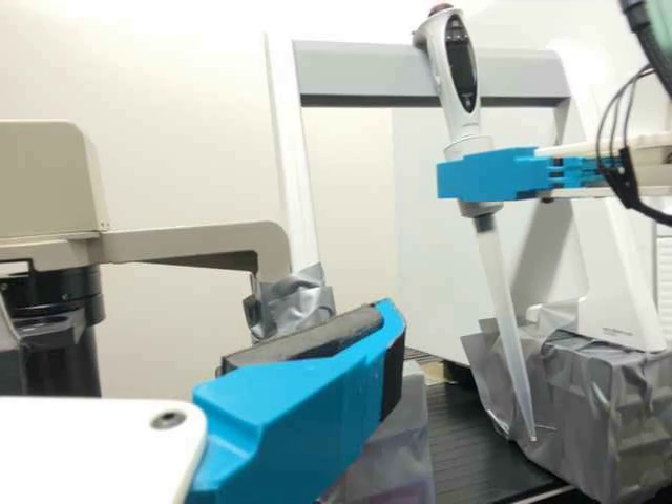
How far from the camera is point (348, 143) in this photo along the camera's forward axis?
43.28 inches

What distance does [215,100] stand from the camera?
1.008 metres

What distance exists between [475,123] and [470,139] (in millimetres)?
17

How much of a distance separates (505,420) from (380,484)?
21.0cm

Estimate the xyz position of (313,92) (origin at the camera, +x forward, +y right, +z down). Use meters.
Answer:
(0.369, -0.018, -0.128)

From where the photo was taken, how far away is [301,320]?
0.303 meters

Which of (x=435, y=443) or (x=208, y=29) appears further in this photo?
(x=208, y=29)

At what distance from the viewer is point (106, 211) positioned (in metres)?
0.306

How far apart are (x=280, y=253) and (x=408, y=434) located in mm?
160

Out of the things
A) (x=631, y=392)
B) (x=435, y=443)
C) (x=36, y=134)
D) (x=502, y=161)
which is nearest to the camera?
(x=36, y=134)

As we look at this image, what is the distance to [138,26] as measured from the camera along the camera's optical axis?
0.962 m

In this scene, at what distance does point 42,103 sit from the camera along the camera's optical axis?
0.923 meters

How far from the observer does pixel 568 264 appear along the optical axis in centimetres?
46.5

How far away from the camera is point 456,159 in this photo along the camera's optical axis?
35.5 cm

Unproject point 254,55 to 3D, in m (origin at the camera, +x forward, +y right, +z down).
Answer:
(1.027, -0.181, -0.440)

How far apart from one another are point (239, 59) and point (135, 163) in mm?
321

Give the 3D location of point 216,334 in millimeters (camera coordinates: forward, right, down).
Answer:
(1031, -268, 185)

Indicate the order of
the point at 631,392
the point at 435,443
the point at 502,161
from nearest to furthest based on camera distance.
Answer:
the point at 502,161
the point at 631,392
the point at 435,443

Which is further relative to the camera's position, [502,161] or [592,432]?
[592,432]

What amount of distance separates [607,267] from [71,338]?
0.398 metres

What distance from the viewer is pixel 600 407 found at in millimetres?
361

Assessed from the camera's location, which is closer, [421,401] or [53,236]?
[53,236]

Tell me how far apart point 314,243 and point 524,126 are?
0.297 metres
